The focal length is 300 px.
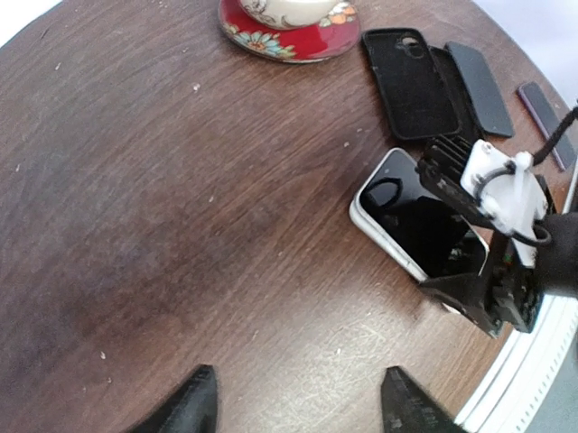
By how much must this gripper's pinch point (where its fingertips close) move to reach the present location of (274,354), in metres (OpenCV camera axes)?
(-0.019, 0.049, 0.131)

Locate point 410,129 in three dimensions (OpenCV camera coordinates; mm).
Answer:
(112, -95, 276)

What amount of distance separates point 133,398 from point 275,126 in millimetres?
264

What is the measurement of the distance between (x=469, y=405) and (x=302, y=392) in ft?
0.599

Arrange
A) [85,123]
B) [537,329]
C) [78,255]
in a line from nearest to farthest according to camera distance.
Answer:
[78,255], [85,123], [537,329]

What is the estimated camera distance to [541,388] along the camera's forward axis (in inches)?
10.23

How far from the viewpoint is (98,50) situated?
0.247 m

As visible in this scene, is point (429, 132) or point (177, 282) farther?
point (429, 132)

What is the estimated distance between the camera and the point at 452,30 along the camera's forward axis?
0.348m

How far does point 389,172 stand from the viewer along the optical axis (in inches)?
9.98

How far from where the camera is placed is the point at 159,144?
9.44 inches

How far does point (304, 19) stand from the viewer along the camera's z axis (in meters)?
0.244

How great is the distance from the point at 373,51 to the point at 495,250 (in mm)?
248

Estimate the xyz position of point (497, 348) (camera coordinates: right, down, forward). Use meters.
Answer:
(0.215, 0.132, 0.260)

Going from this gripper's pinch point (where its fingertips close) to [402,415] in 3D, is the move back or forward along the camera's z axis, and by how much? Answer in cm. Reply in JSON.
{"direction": "back", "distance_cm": 2.2}

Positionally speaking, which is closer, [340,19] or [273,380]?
[273,380]

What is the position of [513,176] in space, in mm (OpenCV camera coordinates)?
(124, -28, 143)

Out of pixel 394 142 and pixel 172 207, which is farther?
pixel 394 142

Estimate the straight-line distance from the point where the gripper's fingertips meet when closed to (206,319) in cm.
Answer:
14.7

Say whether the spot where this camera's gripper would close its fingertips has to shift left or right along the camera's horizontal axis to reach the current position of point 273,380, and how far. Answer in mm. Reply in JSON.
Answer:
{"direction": "left", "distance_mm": 20}

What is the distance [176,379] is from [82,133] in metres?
0.234

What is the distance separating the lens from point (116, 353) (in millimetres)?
200

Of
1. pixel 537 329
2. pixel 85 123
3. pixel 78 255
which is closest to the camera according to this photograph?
pixel 78 255

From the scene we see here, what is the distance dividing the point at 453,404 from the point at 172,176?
0.340 m

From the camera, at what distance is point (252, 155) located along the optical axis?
0.253 metres

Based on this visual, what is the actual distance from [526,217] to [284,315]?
185mm

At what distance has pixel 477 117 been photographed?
0.986ft
